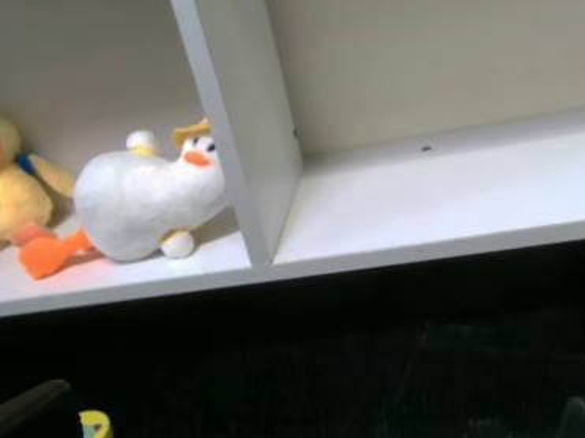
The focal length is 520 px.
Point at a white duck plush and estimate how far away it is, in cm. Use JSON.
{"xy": [147, 197], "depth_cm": 33.4}
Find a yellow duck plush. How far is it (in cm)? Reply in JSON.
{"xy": [0, 191], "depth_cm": 42.5}
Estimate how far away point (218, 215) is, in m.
0.38
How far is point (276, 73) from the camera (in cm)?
42.0
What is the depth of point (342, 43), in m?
0.44
